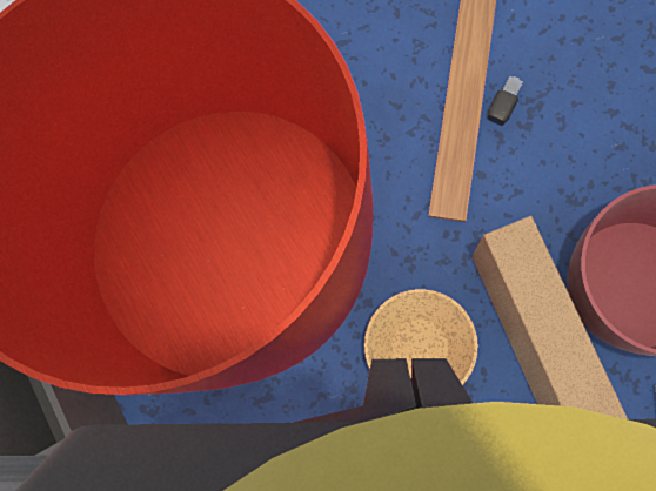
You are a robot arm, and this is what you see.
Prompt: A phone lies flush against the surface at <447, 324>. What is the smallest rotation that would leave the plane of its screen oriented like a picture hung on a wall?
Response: 39°.

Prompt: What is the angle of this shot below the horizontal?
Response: 75°.

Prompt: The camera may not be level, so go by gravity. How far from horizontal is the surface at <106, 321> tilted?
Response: 84°.

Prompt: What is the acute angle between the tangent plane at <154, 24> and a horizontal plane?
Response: 89°.

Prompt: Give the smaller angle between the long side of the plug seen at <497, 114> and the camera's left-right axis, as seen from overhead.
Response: 62°.

